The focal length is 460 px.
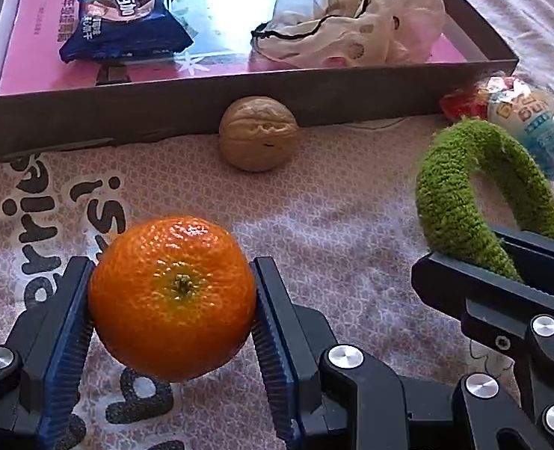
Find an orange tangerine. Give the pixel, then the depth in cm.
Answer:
[173, 297], 9.5 cm

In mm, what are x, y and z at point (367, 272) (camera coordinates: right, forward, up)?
(36, 180, -19)

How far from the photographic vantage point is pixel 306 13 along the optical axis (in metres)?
0.24

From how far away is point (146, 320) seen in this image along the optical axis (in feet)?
0.31

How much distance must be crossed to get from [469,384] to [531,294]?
47 mm

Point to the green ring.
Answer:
(475, 185)

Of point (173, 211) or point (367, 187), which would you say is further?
point (367, 187)

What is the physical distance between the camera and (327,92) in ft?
0.69

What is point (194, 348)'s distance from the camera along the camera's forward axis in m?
0.10

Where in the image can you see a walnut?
[259,134]

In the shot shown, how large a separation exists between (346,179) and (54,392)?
0.16 meters

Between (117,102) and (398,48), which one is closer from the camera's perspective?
(117,102)

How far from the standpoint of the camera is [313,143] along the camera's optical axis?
21.7 cm

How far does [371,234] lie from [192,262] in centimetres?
10.7

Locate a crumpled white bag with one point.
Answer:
(356,9)

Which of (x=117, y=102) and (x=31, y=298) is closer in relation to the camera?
(x=31, y=298)

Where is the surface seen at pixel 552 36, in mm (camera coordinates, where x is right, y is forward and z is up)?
(264, 346, 154)

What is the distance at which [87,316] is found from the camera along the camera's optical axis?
0.10m

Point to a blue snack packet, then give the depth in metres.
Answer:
(125, 16), 0.208 metres

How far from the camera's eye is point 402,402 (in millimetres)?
76

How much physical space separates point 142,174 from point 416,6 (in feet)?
0.54

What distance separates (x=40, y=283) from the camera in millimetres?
152
